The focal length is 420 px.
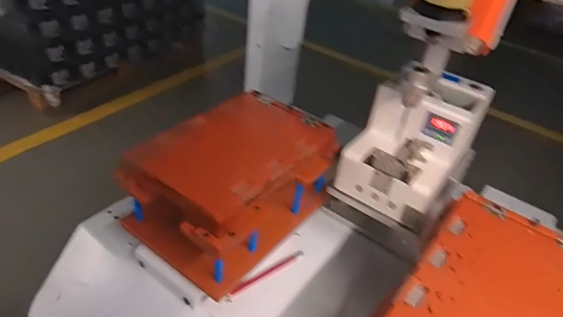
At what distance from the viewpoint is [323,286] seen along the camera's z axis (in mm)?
598

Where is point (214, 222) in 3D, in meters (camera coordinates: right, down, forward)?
(-0.074, 0.070, 0.457)

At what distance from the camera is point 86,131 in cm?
204.7

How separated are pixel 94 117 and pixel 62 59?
0.317 meters

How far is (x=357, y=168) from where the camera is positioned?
0.573m

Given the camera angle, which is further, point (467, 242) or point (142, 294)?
point (142, 294)

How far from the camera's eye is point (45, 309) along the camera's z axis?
61.3 centimetres

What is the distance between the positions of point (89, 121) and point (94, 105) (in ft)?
0.365

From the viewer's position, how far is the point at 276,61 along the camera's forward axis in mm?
821

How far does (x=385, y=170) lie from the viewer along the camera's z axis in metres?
0.550

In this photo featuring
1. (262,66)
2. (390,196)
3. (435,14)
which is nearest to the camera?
(435,14)

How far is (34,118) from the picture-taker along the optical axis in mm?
2037

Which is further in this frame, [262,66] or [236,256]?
[262,66]

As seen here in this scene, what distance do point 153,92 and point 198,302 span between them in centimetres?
186.6

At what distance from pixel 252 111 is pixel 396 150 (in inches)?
8.44

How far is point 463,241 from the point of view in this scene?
1.508 feet

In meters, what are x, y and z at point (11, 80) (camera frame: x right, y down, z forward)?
(-1.313, -0.378, 2.028)

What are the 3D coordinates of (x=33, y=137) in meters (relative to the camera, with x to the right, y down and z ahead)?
(-1.146, -0.097, 1.923)

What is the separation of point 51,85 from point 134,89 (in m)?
0.386

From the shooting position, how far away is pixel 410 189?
53.7cm

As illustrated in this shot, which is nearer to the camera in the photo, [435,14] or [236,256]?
[435,14]

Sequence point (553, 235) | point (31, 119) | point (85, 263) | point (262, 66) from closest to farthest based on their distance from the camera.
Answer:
1. point (553, 235)
2. point (85, 263)
3. point (262, 66)
4. point (31, 119)

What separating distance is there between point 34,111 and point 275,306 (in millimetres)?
1952
